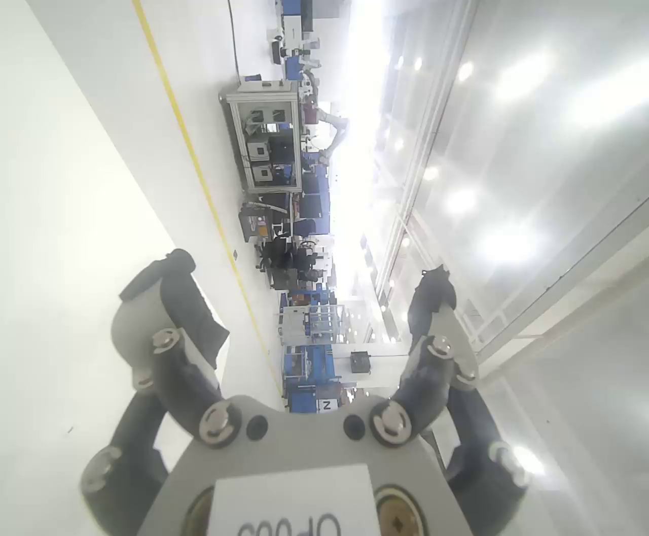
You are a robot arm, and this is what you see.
[request] Is the spot at pixel (195, 211) more in the foreground than the spot at pixel (77, 36)?
[reply] No.
[request] How far does the spot at pixel (523, 70) lie from the point of view of this shot in meters? Answer in a sentence.
[reply] The camera is 3.12 meters from the spot at pixel (523, 70).
[request] Which lies at the greater depth: the spot at pixel (269, 336) or the spot at pixel (483, 216)? Answer in a sentence.
[reply] The spot at pixel (269, 336) is further.
[request] Okay, the spot at pixel (303, 216) versus the spot at pixel (404, 199): which one's closer to the camera? Answer in a sentence.
[reply] It looks like the spot at pixel (303, 216) is nearer.
[request] How much is the distance from the spot at pixel (269, 336) to the spot at pixel (483, 216) in meters? Answer in a sentence.
[reply] It's about 4.81 meters.
